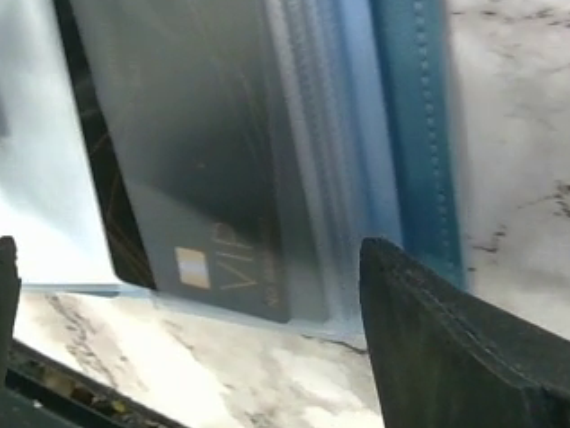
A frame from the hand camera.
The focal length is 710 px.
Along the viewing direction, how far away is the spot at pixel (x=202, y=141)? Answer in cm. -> 15.8 cm
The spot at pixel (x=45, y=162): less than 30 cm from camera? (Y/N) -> Y
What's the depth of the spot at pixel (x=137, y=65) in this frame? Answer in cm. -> 15.5 cm
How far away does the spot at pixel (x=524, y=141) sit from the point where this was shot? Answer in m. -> 0.146 m
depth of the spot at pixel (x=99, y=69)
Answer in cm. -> 16.1 cm
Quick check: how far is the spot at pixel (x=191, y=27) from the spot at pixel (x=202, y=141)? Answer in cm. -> 2.6 cm
